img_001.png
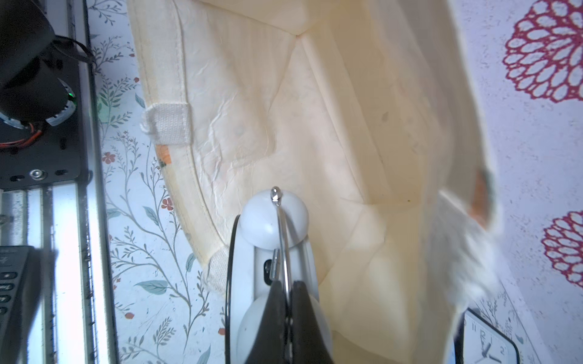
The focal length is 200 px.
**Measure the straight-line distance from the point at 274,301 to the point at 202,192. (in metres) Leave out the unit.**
0.145

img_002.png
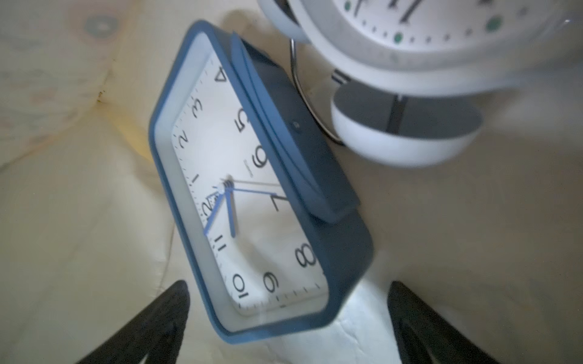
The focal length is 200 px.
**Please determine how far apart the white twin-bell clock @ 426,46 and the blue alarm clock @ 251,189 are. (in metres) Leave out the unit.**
0.089

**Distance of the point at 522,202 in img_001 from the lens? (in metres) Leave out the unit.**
0.464

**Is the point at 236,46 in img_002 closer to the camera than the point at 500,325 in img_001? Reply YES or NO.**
YES

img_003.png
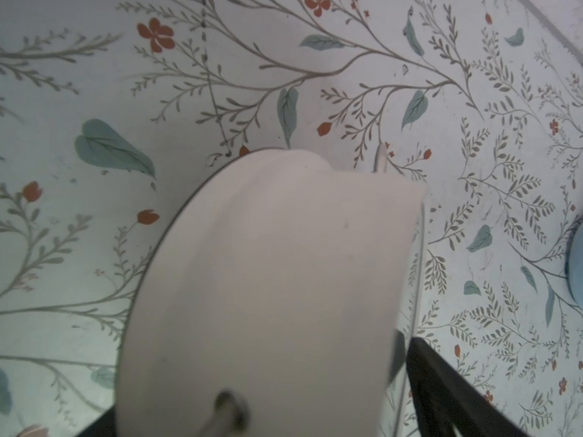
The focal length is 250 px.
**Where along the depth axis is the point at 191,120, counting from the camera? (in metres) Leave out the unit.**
0.122

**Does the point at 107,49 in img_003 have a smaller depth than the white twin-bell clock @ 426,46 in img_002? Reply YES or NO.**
NO

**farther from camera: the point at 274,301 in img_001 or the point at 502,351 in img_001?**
point at 502,351 in img_001

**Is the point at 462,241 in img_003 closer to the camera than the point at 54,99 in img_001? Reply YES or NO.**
YES

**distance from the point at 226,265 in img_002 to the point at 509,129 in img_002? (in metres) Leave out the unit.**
0.153

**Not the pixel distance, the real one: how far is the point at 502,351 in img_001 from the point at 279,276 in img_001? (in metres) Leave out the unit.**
0.540

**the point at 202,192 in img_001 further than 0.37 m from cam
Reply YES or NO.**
NO

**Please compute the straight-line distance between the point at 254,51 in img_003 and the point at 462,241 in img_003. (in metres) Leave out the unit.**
0.195

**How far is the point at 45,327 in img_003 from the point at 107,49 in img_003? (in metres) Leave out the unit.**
0.114

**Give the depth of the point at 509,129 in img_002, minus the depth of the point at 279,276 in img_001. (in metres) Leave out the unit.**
-0.027

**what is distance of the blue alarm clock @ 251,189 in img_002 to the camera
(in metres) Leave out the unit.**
0.111

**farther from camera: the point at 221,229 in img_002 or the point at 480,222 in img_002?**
point at 221,229 in img_002

